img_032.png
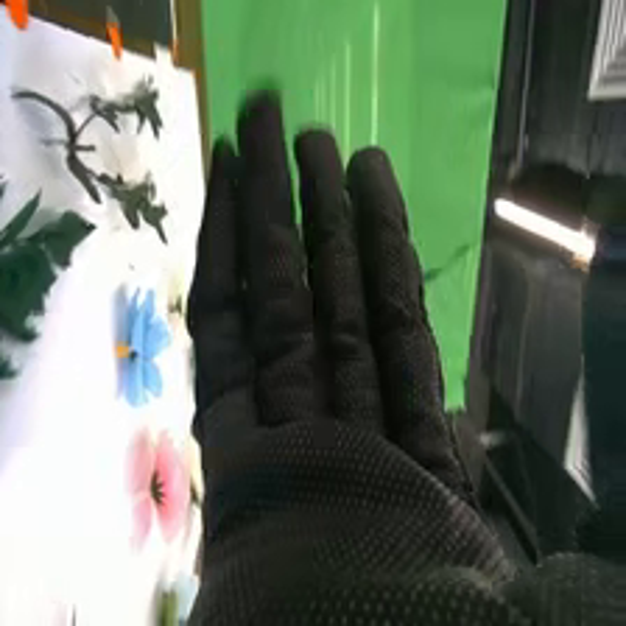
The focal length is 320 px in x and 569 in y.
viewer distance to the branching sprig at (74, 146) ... 0.185 meters.
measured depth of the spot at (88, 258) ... 0.197 meters.
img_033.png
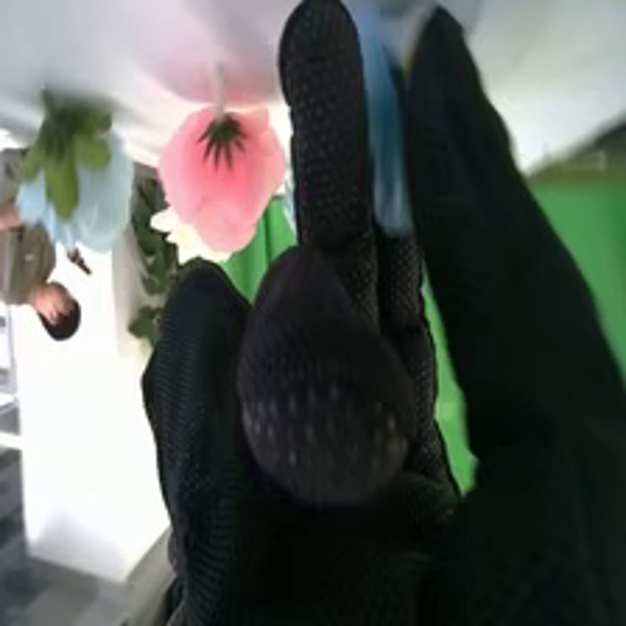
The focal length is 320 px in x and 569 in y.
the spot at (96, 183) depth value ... 0.141 meters.
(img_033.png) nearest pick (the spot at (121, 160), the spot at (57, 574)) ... The spot at (121, 160).
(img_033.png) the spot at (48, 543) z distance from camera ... 2.808 meters.
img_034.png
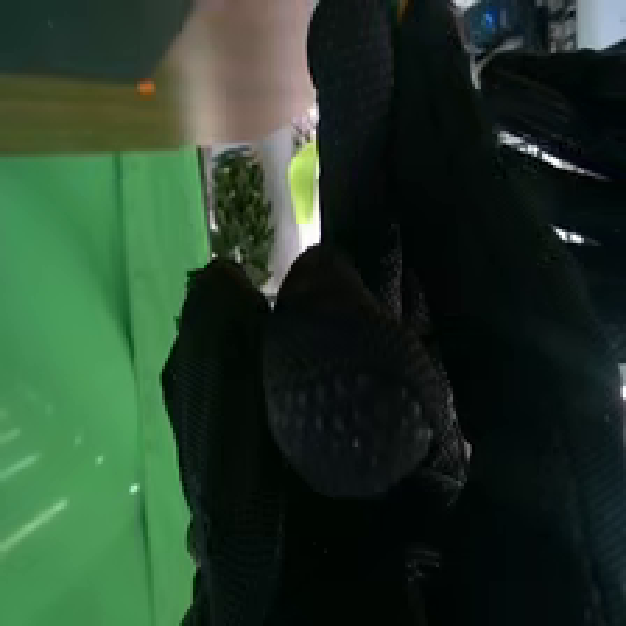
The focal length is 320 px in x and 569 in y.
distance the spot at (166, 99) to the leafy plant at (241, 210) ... 2.763 meters.
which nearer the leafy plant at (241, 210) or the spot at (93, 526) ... The spot at (93, 526).
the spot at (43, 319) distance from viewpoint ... 0.968 meters.
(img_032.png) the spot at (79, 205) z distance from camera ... 0.189 meters.
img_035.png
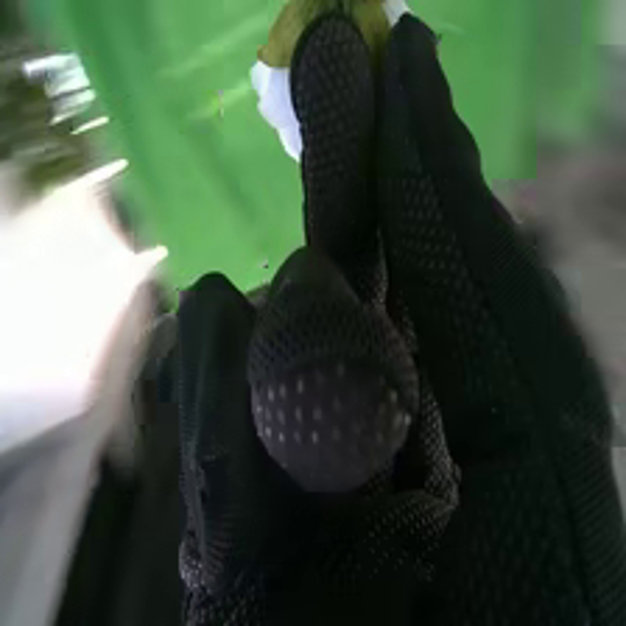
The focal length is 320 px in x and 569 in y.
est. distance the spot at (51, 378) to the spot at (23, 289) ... 0.448 meters.
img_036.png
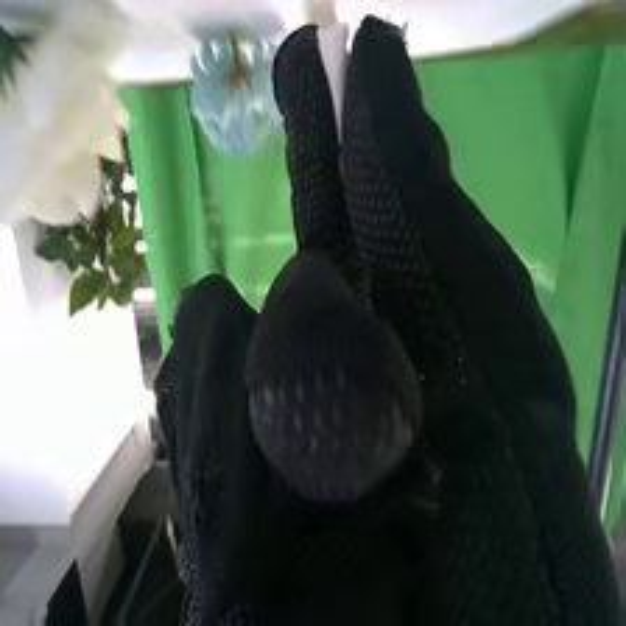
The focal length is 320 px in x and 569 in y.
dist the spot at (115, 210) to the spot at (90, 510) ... 1.463 meters.
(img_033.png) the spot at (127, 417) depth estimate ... 2.707 meters.
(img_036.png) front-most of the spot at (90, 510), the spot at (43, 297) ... The spot at (43, 297).
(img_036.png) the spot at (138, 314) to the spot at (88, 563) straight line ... 1.292 meters.
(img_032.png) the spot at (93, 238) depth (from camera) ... 0.202 meters.
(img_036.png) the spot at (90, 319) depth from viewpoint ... 2.656 meters.
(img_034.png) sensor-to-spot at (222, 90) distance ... 0.313 meters.
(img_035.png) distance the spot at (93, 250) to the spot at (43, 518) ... 1.283 meters.
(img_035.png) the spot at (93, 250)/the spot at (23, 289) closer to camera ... The spot at (23, 289).
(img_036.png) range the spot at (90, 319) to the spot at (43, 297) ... 0.367 meters.
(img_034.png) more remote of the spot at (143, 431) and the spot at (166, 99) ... The spot at (143, 431).
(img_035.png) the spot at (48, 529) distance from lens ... 2.471 meters.
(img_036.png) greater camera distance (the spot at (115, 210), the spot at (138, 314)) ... The spot at (138, 314).
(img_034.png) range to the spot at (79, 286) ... 1.036 meters.
